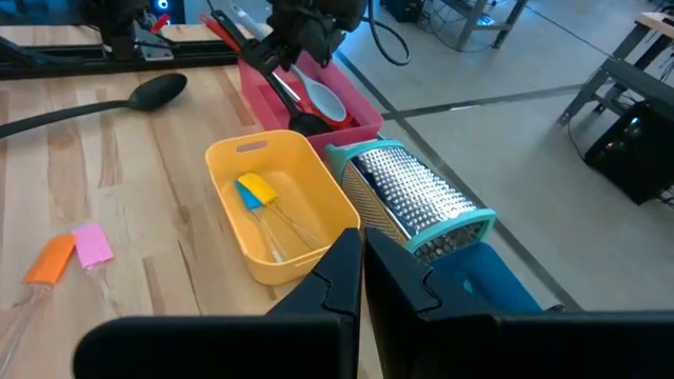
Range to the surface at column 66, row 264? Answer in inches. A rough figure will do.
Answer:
15 inches
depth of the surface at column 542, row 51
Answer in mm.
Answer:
3729 millimeters
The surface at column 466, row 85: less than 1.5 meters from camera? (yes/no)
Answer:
no
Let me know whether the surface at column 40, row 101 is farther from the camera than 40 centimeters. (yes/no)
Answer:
yes
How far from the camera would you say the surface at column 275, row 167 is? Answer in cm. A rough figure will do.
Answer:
53 centimeters
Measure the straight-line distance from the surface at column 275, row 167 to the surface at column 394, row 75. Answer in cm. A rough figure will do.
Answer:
240 centimeters
